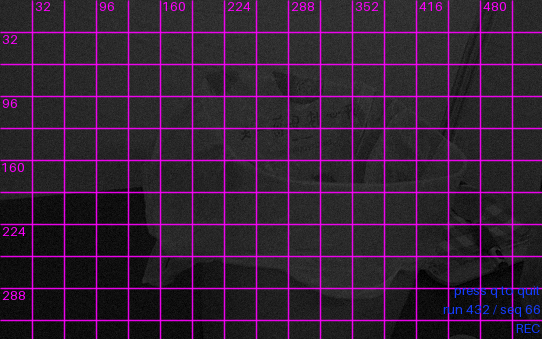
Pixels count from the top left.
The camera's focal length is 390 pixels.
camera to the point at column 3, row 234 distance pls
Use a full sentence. The point at column 3, row 234 has a depth from the camera of 57.5 centimetres.
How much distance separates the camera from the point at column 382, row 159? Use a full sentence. The depth of the point at column 382, row 159 is 40.1 centimetres.
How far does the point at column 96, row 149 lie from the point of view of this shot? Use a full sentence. The camera's distance to the point at column 96, row 149 comes out to 64.0 centimetres.
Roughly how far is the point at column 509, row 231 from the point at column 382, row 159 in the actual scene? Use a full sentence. Measured in 3D, the distance from the point at column 509, row 231 to the point at column 382, row 159 is 45.6 centimetres.
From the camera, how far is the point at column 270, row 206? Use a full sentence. The z-distance from the camera to the point at column 270, row 206 is 25.4 centimetres.
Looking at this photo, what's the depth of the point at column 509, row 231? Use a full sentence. The camera's distance to the point at column 509, row 231 comes out to 67.8 centimetres.
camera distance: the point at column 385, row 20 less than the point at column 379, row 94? no
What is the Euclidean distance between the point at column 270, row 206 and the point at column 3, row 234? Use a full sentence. The estimated distance from the point at column 3, row 234 to the point at column 270, row 206 is 45.7 centimetres.
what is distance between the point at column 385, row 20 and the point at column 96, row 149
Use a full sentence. Measured point to point, the point at column 385, row 20 and the point at column 96, row 149 are 52.4 centimetres apart.
